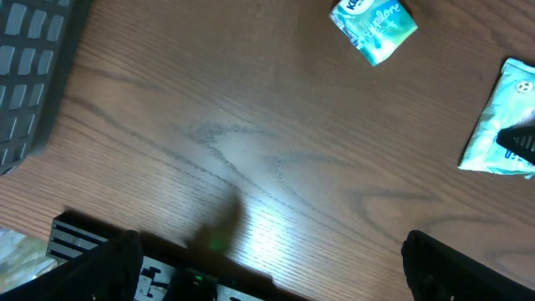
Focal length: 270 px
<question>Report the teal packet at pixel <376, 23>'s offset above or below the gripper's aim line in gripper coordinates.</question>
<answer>0.068 m up</answer>
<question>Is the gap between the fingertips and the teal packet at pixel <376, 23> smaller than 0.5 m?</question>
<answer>Yes</answer>
